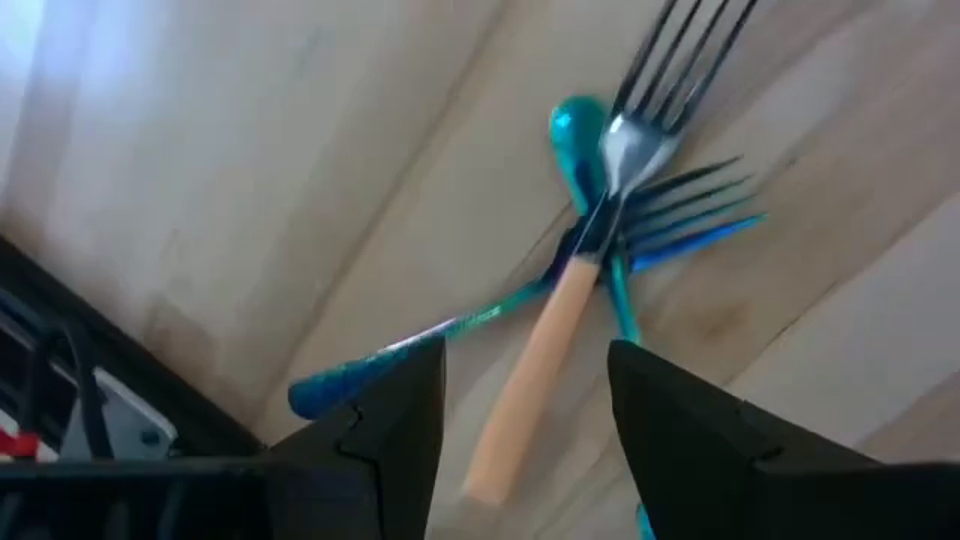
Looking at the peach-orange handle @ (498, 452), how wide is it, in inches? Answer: Roughly 0.6 inches
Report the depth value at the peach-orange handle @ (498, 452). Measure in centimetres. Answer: Roughly 18.6 centimetres
